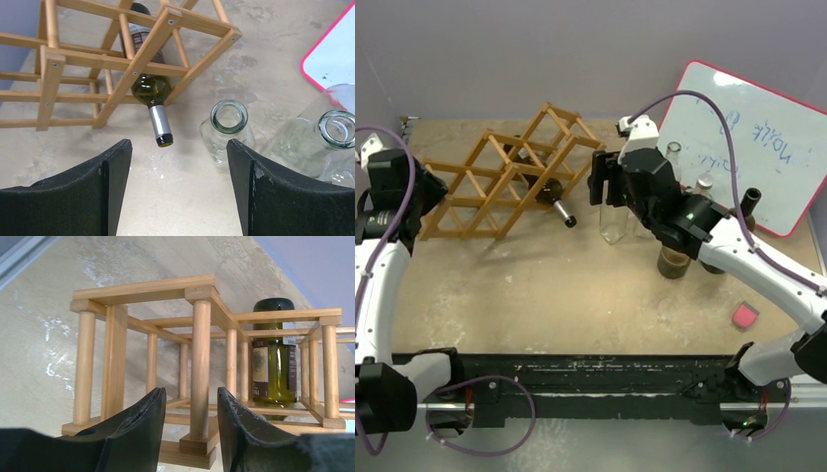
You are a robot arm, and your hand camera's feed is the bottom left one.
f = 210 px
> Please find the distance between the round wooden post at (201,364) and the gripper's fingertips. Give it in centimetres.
2.1 cm
